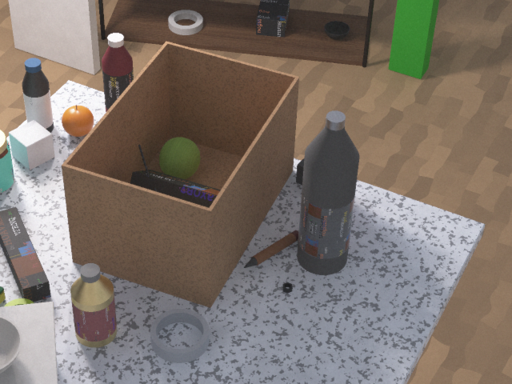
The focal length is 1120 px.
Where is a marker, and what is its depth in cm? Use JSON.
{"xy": [273, 249], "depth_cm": 193.5}
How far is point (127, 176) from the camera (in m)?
2.029
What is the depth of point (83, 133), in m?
2.148
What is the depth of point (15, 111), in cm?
333.6
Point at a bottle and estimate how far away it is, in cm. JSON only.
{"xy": [116, 69], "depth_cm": 213.6}
